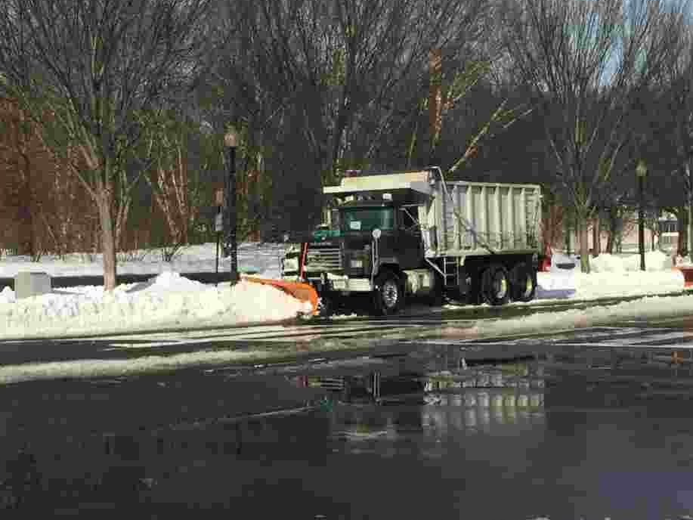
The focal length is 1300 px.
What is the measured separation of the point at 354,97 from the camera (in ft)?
137

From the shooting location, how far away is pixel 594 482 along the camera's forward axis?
343 inches

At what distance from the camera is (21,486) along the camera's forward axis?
28.6 ft

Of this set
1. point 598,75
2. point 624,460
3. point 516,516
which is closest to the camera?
point 516,516

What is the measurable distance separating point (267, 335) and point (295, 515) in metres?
15.2

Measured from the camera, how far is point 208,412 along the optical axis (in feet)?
41.2

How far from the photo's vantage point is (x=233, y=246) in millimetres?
33504

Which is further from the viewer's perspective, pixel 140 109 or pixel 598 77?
pixel 598 77

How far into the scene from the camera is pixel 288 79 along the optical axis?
42.6 m

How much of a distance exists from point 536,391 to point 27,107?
22921mm

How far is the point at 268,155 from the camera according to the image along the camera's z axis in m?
54.3

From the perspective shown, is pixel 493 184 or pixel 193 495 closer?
pixel 193 495

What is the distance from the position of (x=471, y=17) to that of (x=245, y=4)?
31.8 feet

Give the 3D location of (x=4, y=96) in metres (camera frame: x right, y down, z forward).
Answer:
(-10.26, -4.90, 38.86)

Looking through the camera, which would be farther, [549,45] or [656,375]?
[549,45]

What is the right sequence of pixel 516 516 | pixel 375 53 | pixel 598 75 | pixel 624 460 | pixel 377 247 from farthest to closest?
pixel 598 75
pixel 375 53
pixel 377 247
pixel 624 460
pixel 516 516

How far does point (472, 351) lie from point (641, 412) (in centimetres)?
664

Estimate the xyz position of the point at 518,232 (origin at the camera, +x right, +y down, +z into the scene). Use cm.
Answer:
(475, -76, 3587)

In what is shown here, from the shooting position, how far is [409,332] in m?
23.0

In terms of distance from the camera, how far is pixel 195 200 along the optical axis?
59.9 m

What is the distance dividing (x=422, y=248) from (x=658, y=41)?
869 inches

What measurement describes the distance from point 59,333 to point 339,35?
20.3 m

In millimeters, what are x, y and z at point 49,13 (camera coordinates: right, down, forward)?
(-7272, -6042, 31768)
